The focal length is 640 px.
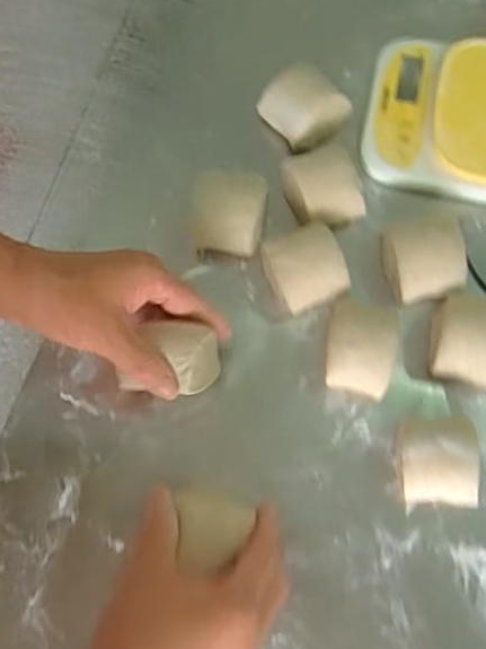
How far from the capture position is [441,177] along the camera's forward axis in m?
0.539

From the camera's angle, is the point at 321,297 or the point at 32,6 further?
the point at 32,6

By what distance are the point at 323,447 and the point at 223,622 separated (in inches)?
6.84

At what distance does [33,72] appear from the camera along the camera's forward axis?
60.22 inches

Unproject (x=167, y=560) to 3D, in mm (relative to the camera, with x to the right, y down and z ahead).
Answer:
(-42, 133, 361)

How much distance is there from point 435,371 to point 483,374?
0.036m

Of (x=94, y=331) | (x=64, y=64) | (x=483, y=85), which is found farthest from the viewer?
(x=64, y=64)

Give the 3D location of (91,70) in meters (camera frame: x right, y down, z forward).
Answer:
(-0.340, -0.574, 1.492)

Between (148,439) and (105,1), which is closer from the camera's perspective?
(148,439)

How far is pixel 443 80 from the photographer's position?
536 mm

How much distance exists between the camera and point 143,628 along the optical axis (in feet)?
1.090

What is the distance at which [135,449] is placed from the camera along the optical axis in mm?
492

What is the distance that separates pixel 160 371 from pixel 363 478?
0.178m

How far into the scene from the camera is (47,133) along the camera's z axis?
1.481 meters

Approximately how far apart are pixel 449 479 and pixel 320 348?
0.458 feet

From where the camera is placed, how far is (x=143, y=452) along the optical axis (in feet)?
1.615

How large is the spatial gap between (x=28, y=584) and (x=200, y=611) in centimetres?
17.9

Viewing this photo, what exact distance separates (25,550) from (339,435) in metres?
0.246

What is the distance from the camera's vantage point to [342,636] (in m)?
0.439

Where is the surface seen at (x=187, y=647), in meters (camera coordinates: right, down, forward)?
(-0.029, 0.170, 0.334)

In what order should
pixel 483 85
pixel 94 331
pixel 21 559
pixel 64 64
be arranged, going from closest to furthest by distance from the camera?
1. pixel 94 331
2. pixel 21 559
3. pixel 483 85
4. pixel 64 64

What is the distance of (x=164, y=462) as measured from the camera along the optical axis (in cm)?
49.0

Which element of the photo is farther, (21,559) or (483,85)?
(483,85)
